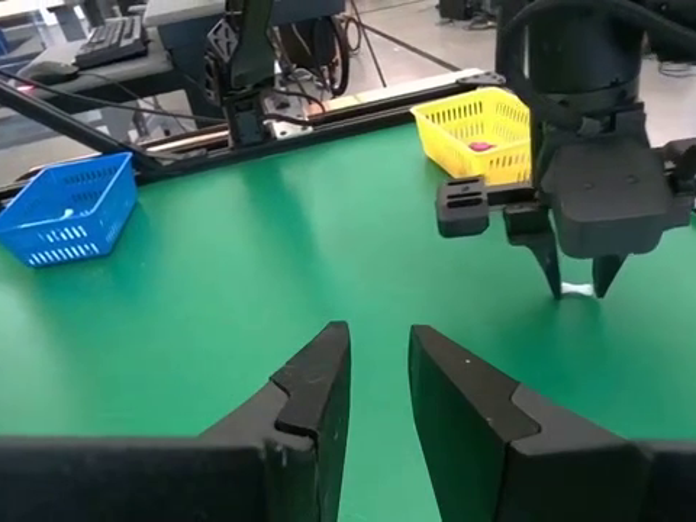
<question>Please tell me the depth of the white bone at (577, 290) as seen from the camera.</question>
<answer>0.351 meters.</answer>
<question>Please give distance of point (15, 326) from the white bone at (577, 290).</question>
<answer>0.476 meters.</answer>
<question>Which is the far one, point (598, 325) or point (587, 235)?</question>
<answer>Point (598, 325).</answer>
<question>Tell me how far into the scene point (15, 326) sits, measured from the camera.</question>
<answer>0.412 meters.</answer>
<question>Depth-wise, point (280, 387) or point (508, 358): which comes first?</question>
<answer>Point (280, 387).</answer>
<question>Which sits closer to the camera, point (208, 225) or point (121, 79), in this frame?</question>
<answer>Point (208, 225).</answer>
